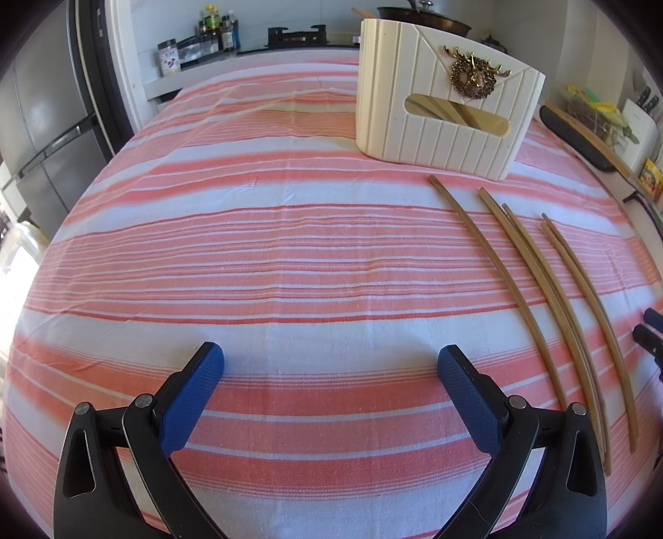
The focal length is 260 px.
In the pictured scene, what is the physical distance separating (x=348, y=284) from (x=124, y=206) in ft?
0.701

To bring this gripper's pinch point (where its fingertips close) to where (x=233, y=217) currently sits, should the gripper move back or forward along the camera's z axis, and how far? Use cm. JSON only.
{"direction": "forward", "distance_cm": 2.9}

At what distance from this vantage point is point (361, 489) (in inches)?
2.97

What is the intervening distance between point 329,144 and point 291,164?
0.157 feet

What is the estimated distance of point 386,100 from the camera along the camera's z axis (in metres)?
0.159

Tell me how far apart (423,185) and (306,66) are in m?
0.457

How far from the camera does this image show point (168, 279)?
13.1 centimetres

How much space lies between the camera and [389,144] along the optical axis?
0.189m

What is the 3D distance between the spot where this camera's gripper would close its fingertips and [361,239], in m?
0.061

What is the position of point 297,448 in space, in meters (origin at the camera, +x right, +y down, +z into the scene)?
(-0.013, 0.070, 0.086)

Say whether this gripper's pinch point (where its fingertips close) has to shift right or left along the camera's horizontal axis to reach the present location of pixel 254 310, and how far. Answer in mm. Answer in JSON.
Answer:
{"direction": "left", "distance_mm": 37}

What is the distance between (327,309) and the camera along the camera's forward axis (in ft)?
0.404

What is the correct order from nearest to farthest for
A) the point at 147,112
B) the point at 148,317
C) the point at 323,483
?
the point at 323,483 → the point at 148,317 → the point at 147,112

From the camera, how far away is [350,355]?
0.110m

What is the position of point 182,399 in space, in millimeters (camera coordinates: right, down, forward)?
(-50, 42, 69)

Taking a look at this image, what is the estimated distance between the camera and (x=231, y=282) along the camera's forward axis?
0.131m

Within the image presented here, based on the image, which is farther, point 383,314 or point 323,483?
point 383,314

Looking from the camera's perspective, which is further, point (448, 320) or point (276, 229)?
point (276, 229)

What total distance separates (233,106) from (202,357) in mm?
358

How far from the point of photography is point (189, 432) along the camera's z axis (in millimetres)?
68

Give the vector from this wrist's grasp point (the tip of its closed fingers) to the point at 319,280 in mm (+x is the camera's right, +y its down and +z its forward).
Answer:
(-5, -32, 2)

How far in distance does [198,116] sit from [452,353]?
0.414 metres

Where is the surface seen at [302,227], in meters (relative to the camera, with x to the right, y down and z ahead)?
(-0.016, -0.029, 0.154)

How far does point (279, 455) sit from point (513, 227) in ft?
0.672

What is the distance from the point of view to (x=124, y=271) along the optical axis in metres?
0.134

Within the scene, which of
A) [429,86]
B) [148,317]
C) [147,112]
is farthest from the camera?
[147,112]
